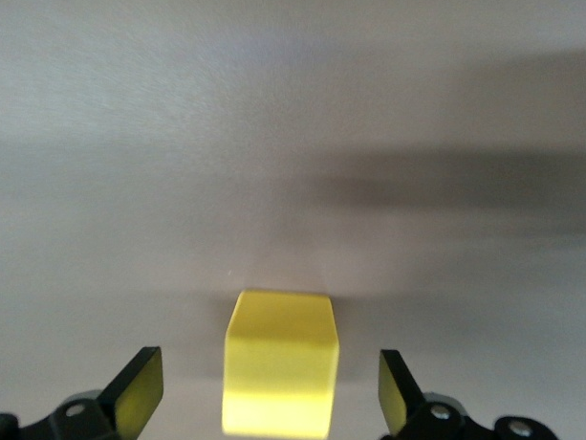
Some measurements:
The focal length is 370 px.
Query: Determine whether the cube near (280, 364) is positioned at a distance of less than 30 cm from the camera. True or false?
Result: True.
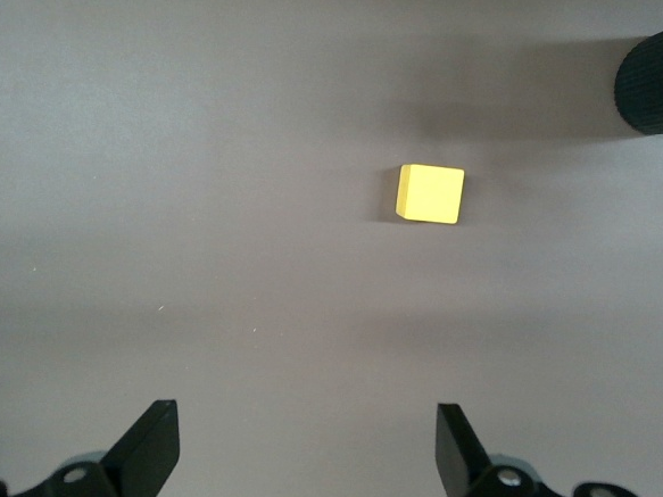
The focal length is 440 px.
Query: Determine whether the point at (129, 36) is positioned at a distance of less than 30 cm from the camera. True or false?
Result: False.
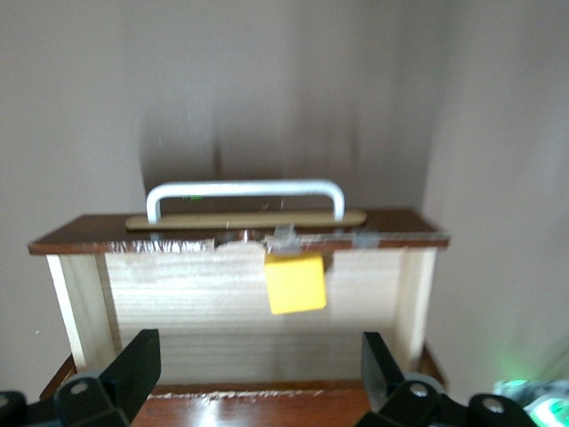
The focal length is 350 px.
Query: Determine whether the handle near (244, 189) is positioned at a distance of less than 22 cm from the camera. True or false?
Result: False.
